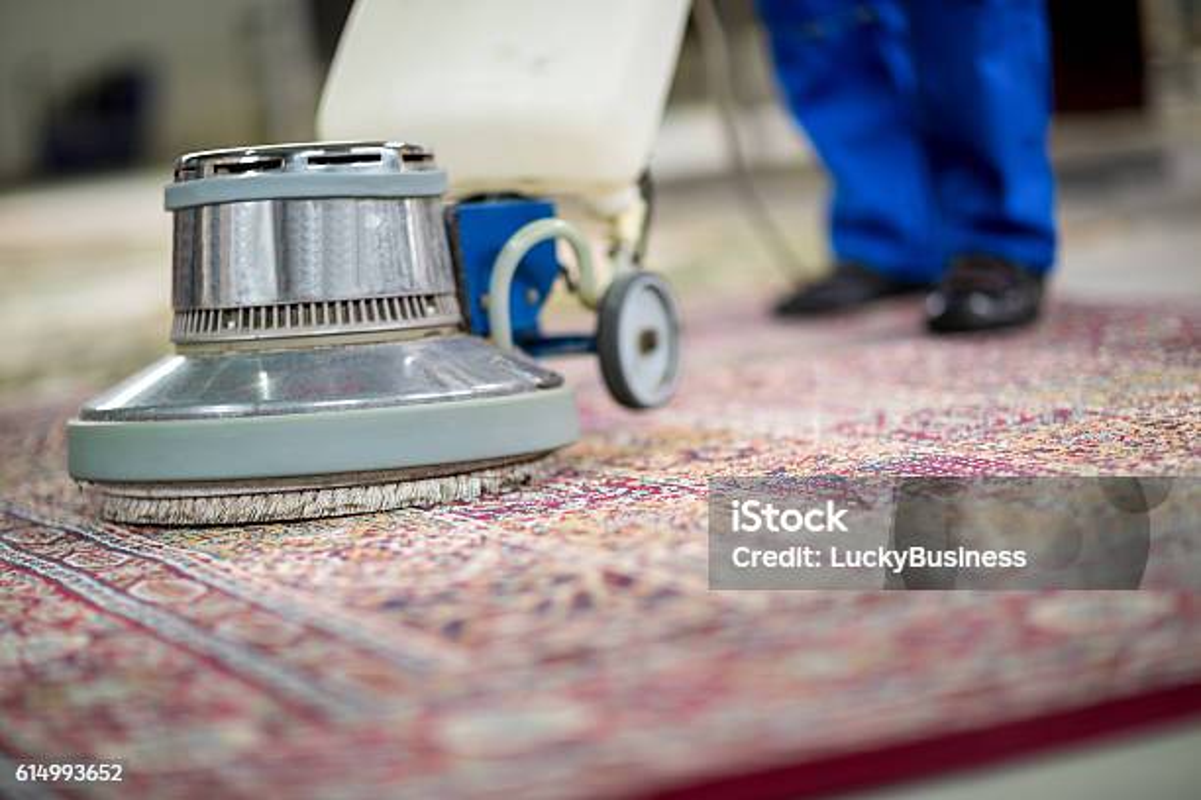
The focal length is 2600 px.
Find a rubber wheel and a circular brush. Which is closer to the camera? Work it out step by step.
Rubber wheel: pixel (638, 340), depth ≈ 262.2 cm
Circular brush: pixel (314, 355), depth ≈ 231.9 cm
Depths: 231.9 < 262.2
Closer to the camera: circular brush
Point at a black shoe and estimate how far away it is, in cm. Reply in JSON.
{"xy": [844, 291], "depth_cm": 364.5}
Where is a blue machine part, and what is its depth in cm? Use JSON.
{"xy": [481, 257], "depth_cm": 253.7}
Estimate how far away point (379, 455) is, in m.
2.274
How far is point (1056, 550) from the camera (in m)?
1.917
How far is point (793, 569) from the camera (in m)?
1.945
